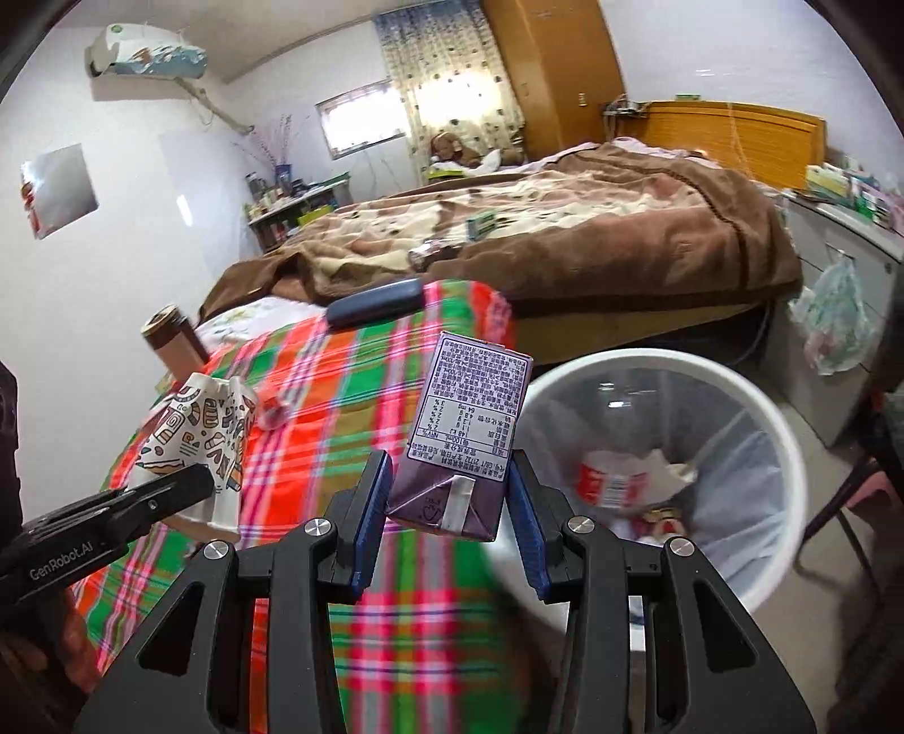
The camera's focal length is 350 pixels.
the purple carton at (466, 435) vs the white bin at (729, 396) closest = the purple carton
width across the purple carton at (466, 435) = 3 centimetres
